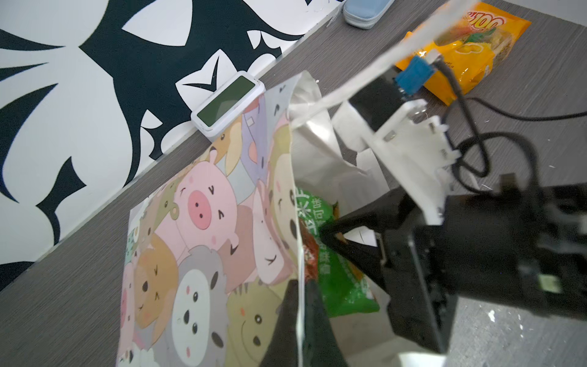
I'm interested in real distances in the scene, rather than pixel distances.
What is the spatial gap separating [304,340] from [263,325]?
48 mm

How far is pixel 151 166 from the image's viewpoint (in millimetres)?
421

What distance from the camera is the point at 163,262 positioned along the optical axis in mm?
199

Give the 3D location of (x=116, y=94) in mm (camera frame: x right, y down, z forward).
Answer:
(-290, -119, 324)

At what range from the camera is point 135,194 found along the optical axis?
1.228 feet

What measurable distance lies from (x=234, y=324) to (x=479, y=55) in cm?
44.5

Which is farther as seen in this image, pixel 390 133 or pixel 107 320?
pixel 107 320

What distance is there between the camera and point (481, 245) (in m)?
0.103

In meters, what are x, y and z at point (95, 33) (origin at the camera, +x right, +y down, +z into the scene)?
(-0.273, -0.176, 0.272)

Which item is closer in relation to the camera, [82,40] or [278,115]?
[278,115]

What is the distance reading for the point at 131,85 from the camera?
0.330m

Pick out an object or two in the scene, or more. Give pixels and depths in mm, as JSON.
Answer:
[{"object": "paper bag", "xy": [196, 222], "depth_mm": 179}]

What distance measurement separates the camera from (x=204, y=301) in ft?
0.490

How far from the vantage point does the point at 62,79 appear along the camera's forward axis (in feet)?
0.901

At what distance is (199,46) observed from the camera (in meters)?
0.365

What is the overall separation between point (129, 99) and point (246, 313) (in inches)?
15.14

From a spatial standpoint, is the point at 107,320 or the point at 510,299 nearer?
the point at 510,299

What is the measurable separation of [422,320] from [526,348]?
241mm
